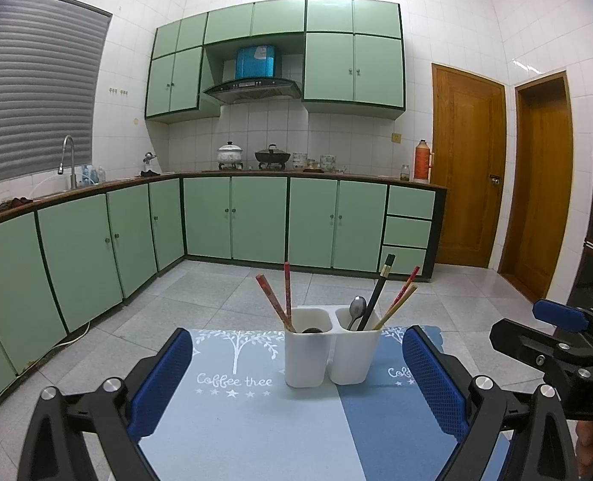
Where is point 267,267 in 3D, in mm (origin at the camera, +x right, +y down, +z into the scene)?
(-238, 218, 2137)

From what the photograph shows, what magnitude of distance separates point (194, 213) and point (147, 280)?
0.709 m

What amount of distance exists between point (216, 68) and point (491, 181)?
2.958 metres

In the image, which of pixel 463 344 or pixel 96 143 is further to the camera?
pixel 96 143

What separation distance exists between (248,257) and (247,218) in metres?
0.332

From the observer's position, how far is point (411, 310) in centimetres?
155.5

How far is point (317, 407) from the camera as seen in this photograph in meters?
0.343

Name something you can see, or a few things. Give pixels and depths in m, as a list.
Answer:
- white two-compartment utensil holder (331, 354): 0.383 m
- metal spoon (357, 309): 0.416 m
- blue two-tone placemat (263, 441): 0.278 m
- black chopstick (378, 292): 0.409 m

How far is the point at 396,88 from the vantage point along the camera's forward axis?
164.4 centimetres

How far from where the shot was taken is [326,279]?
6.508ft

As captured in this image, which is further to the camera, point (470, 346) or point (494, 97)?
point (494, 97)

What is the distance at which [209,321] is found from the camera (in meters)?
1.385

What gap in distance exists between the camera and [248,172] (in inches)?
76.71

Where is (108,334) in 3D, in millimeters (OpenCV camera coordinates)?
(-1056, 510, 1114)

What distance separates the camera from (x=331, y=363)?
1.270ft

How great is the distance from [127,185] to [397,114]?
2.087 meters

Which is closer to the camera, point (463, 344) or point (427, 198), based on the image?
point (463, 344)

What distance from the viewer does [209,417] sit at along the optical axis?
0.307m
